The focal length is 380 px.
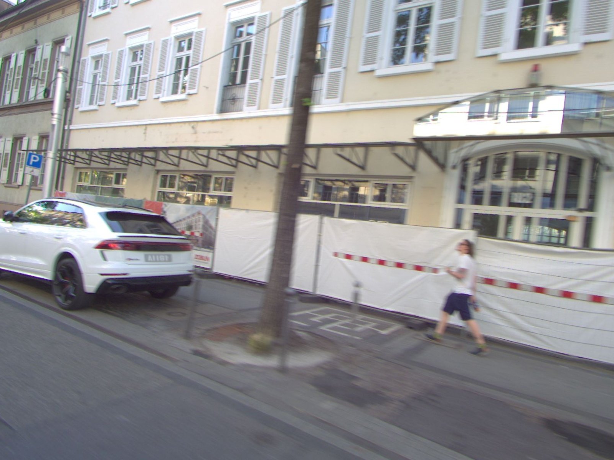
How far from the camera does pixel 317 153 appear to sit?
1016 cm

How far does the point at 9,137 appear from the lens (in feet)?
68.7

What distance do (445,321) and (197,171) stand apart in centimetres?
947

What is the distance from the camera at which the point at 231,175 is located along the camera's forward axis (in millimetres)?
12040

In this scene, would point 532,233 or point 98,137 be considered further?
point 98,137

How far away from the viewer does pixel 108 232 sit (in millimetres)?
5999

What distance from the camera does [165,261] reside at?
21.1ft

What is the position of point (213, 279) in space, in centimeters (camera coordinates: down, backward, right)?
(135, -1081, -264)

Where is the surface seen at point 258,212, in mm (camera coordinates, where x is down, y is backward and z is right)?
(-437, -10095, -1284)

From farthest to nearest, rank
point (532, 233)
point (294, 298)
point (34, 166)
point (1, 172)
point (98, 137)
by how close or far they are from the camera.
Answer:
point (1, 172), point (98, 137), point (34, 166), point (294, 298), point (532, 233)

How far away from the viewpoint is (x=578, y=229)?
7073 mm

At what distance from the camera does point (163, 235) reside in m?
6.55

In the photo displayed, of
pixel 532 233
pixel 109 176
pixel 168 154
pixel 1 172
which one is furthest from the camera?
pixel 1 172

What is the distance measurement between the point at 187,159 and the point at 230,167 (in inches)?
51.4

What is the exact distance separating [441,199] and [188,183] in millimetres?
16184

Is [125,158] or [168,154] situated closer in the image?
[168,154]

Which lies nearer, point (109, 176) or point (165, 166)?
point (165, 166)

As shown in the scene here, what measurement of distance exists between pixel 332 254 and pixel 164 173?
8.03m

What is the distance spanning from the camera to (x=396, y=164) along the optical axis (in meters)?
8.93

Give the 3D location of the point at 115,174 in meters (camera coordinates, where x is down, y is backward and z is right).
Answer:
(-2.12, -15.51, -7.65)

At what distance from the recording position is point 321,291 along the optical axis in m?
8.84

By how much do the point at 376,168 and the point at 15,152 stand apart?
20.8m

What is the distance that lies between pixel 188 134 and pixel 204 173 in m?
1.53
